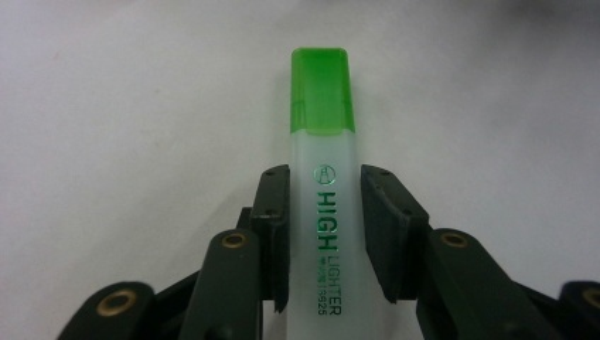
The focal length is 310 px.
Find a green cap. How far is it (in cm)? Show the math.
Position in the image: (321, 99)
Opposite edges: (292, 91), (350, 91)
Size in pixels = 350 - 292 = 58 px
Actual size: about 2.0 cm
Distance = focal length * actual size / size in pixels = 310 * 2.0 / 58 = 10.7 cm
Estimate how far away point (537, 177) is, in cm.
12.5
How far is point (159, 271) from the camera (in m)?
0.110
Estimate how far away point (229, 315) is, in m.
0.049
